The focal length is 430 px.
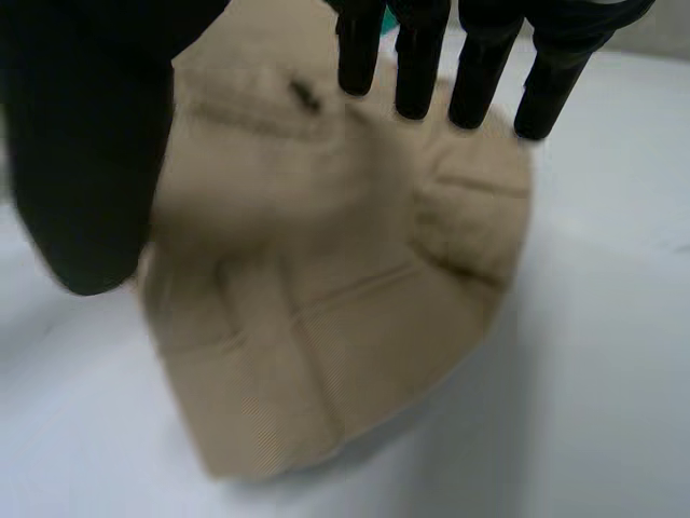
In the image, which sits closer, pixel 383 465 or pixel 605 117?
pixel 383 465

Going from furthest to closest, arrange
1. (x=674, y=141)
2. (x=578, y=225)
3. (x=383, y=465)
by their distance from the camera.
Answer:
(x=674, y=141)
(x=578, y=225)
(x=383, y=465)

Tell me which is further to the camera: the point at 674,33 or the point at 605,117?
the point at 674,33

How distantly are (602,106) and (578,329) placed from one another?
0.996 ft

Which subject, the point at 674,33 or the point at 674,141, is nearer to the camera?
the point at 674,141

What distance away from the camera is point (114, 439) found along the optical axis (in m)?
0.209

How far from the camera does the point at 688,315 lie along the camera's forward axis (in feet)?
0.701

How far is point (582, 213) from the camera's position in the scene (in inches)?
10.76

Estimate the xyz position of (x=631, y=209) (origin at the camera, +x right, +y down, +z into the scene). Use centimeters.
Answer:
(18.8, -3.0, 27.3)

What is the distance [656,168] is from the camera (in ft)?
1.030

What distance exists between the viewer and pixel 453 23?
0.747 m

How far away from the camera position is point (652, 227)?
0.851 feet

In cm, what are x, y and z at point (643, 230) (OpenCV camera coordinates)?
(18.5, -1.5, 25.8)

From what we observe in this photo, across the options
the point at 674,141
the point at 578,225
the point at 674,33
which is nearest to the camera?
the point at 578,225

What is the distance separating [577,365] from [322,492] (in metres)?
0.131

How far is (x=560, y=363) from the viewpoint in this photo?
20.3cm

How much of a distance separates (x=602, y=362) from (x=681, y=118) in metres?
0.332

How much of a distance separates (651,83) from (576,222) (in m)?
0.352

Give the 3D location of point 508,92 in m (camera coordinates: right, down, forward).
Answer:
(0.178, -0.174, 0.451)

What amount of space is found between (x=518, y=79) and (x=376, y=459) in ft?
1.536

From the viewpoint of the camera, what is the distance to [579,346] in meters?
0.207

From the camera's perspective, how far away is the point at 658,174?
30.8 cm

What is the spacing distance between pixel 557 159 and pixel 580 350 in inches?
7.03
